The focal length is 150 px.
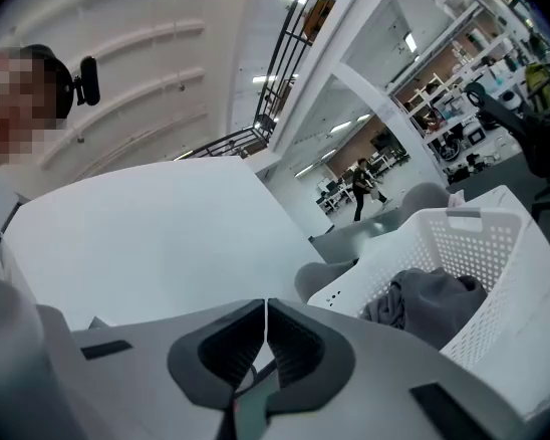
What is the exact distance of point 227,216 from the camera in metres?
1.415

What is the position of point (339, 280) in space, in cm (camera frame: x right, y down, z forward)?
(16.0, 14.8, 34.3)

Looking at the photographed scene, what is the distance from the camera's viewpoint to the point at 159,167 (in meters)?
1.369

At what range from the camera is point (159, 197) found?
48.63 inches

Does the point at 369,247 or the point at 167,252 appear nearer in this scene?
the point at 369,247

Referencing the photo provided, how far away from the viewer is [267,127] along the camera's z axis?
158.19 inches

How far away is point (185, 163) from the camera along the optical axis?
4.891 feet

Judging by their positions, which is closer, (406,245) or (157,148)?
(406,245)

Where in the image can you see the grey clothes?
[431,300]

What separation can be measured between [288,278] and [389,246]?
1.214 meters

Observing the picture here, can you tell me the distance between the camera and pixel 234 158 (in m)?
1.735

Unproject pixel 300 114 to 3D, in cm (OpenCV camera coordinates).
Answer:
(52.7, -212.0, 269.4)

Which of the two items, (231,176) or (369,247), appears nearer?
(369,247)

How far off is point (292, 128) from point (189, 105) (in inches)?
162.09

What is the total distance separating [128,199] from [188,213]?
64.4 cm

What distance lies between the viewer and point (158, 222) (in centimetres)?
114.1

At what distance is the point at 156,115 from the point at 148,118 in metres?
0.285

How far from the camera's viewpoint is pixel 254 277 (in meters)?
1.284
